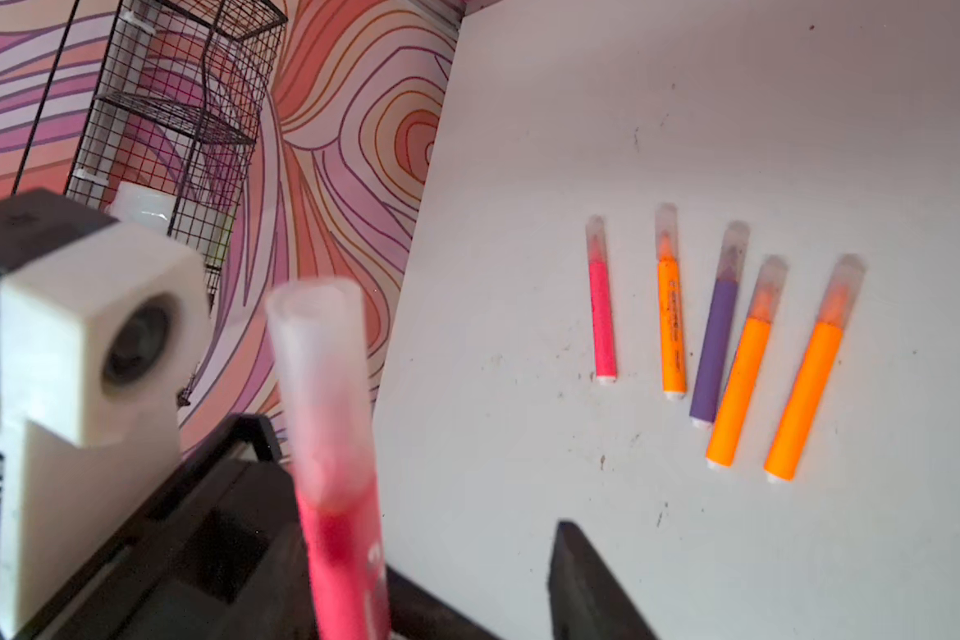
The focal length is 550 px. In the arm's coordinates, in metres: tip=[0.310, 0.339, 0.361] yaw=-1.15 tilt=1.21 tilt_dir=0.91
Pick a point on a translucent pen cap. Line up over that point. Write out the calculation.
Translucent pen cap: at (313, 308)
Spot straight below the gripper: (934, 554)
Error right in the image ≈ 0.010 m (measured in the arm's xy plane; from this camera angle, the point appears left of the landing spot)
Error up in the image ≈ 0.033 m
Image right, in the arm's axes = (cos(yaw), sin(yaw)) = (cos(-1.15), sin(-1.15)) = (0.408, -0.913)
Image up, in the arm's axes = (-sin(yaw), cos(yaw)) = (0.913, 0.408)
Move = error right × image right + error up × image up = 0.010 × (0.408, -0.913) + 0.033 × (0.913, 0.408) = (0.034, 0.004) m
Goal = tip + move = (0.310, 0.339) + (0.034, 0.004) = (0.344, 0.343) m
Distance to move = √(0.034² + 0.004²) = 0.034 m
Already lined up (within 0.02 m)? 0.034 ≥ 0.02, so no
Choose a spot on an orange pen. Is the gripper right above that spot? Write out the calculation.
Orange pen: at (843, 287)
Spot straight below the gripper: (934, 554)
Error right in the image ≈ 0.007 m (measured in the arm's xy plane; from this camera angle, the point appears left of the landing spot)
Error up in the image ≈ 0.136 m
Image right, in the arm's axes = (cos(yaw), sin(yaw)) = (cos(-1.15), sin(-1.15)) = (0.408, -0.913)
Image up, in the arm's axes = (-sin(yaw), cos(yaw)) = (0.913, 0.408)
Move = error right × image right + error up × image up = 0.007 × (0.408, -0.913) + 0.136 × (0.913, 0.408) = (0.127, 0.049) m
Goal = tip + move = (0.310, 0.339) + (0.127, 0.049) = (0.437, 0.388) m
Distance to move = √(0.127² + 0.049²) = 0.136 m
Lined up (within 0.02 m)? 0.136 ≥ 0.02, so no
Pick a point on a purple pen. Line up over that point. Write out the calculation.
Purple pen: at (733, 246)
Spot straight below the gripper: (934, 554)
Error right in the image ≈ -0.046 m
Error up in the image ≈ 0.185 m
Image right, in the arm's axes = (cos(yaw), sin(yaw)) = (cos(-1.15), sin(-1.15)) = (0.408, -0.913)
Image up, in the arm's axes = (-sin(yaw), cos(yaw)) = (0.913, 0.408)
Move = error right × image right + error up × image up = -0.046 × (0.408, -0.913) + 0.185 × (0.913, 0.408) = (0.150, 0.117) m
Goal = tip + move = (0.310, 0.339) + (0.150, 0.117) = (0.460, 0.456) m
Distance to move = √(0.150² + 0.117²) = 0.190 m
Already lined up (within 0.02 m)? 0.190 ≥ 0.02, so no
